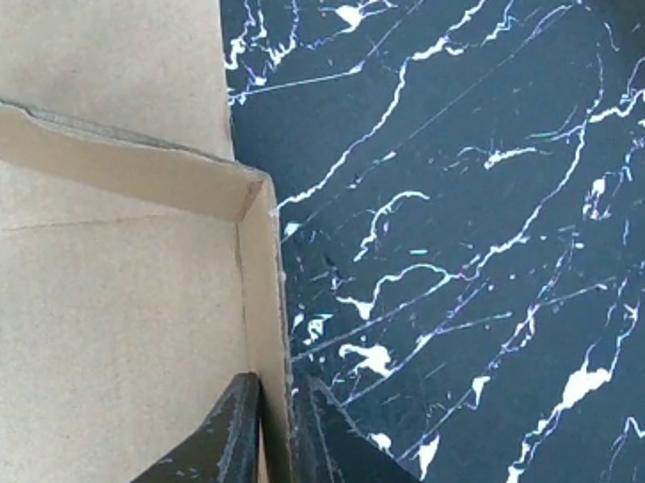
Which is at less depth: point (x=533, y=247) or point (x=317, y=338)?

point (x=317, y=338)

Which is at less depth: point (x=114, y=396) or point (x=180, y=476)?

point (x=180, y=476)

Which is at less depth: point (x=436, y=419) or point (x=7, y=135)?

point (x=7, y=135)

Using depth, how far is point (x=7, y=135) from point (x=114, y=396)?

0.068m

